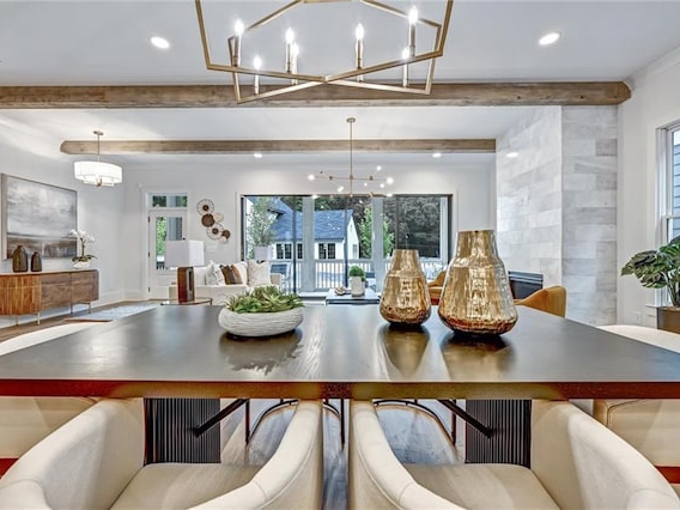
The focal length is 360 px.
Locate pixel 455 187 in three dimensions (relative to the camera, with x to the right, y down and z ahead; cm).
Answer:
(238, -139, 752)

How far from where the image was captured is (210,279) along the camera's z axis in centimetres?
579

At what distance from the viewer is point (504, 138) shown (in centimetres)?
557

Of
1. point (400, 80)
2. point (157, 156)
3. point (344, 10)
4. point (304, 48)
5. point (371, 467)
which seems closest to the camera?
point (371, 467)

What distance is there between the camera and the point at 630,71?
12.1ft

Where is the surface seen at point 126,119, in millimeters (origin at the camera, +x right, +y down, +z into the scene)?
(-2954, -1878, 5033)

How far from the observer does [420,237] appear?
797 cm

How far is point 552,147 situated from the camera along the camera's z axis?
13.9ft

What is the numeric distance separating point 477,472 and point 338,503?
2.67 feet

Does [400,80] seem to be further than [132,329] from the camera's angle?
Yes

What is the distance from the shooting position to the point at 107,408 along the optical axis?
0.87 meters

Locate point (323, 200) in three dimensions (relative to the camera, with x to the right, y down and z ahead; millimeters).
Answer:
(-353, -1188, 7960)

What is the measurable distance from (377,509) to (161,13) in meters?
3.36

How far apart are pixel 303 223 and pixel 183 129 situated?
317 centimetres

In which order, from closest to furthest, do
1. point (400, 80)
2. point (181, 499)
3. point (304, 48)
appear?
point (181, 499), point (304, 48), point (400, 80)

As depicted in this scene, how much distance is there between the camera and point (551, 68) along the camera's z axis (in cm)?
363

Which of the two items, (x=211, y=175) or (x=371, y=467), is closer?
(x=371, y=467)

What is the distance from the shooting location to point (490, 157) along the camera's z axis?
715cm

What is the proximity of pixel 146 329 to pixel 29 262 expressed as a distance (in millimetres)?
5481

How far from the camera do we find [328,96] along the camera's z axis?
3.86 m

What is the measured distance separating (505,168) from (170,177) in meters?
6.47

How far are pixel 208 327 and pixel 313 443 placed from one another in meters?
0.89

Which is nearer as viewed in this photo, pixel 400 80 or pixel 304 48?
pixel 304 48
